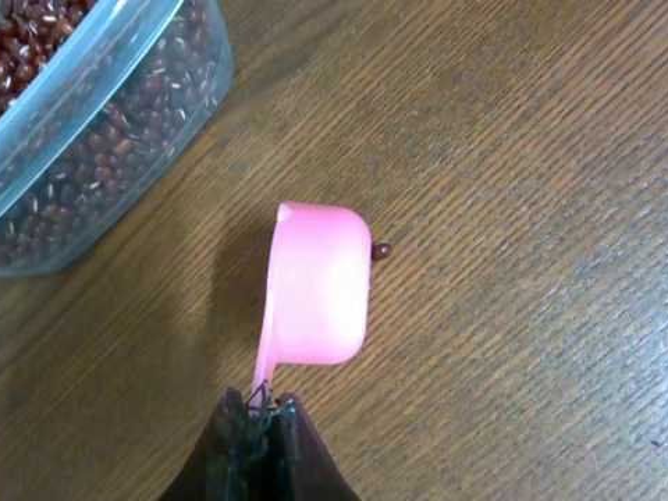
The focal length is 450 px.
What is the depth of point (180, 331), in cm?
16.3
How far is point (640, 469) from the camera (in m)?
0.114
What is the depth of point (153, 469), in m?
0.156
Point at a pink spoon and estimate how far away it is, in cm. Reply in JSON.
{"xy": [320, 252], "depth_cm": 11.8}
